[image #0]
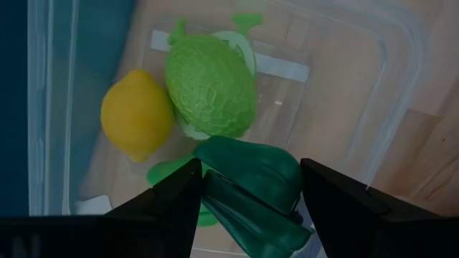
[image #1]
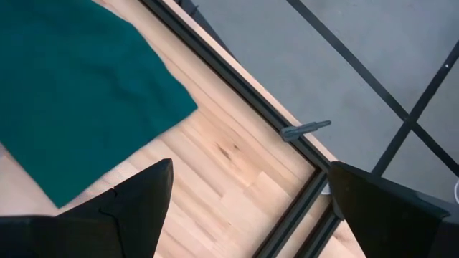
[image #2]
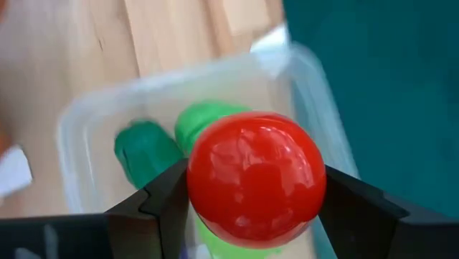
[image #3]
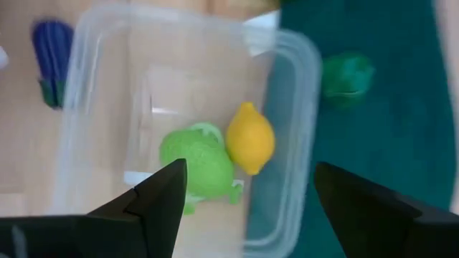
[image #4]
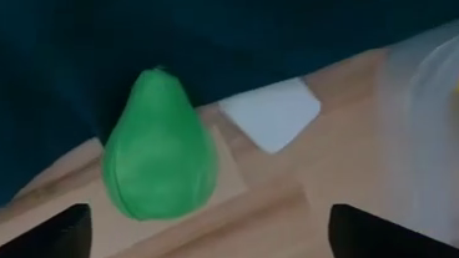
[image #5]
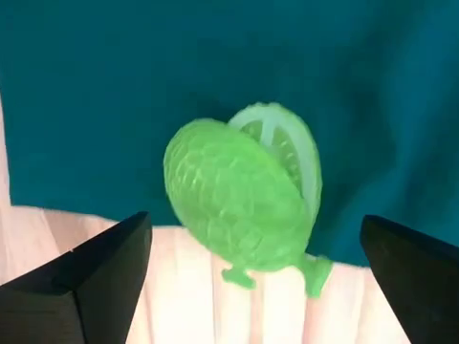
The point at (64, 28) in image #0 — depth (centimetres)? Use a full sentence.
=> The point at (64, 28) in image #0 lies at roughly 14.8 centimeters from the camera.
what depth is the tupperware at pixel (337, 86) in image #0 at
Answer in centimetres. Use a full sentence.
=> The camera sees the tupperware at pixel (337, 86) in image #0 at a depth of 17.8 centimeters.
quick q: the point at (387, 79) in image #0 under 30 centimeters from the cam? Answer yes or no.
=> yes
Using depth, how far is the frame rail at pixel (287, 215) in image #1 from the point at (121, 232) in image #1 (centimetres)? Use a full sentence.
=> Going straight from the frame rail at pixel (287, 215) in image #1 to the point at (121, 232) in image #1 covers 33.1 centimeters.
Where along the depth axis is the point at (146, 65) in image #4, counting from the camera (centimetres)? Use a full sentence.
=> From where the picture was taken, the point at (146, 65) in image #4 is about 17.2 centimeters away.
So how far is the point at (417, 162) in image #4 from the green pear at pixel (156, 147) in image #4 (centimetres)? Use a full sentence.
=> The direct distance between the point at (417, 162) in image #4 and the green pear at pixel (156, 147) in image #4 works out to 14.6 centimeters.
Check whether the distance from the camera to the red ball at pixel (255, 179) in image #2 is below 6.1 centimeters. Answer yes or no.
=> no
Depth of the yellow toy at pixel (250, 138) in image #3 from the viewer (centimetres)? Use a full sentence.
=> Looking through the camera, the yellow toy at pixel (250, 138) in image #3 is about 19.5 centimeters away.
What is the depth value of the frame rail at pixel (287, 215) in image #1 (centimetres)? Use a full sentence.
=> Along the camera's viewing axis, the frame rail at pixel (287, 215) in image #1 is 35.3 centimeters out.
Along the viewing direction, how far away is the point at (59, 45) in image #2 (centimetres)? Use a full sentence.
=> The photo places the point at (59, 45) in image #2 at a depth of 23.0 centimeters.
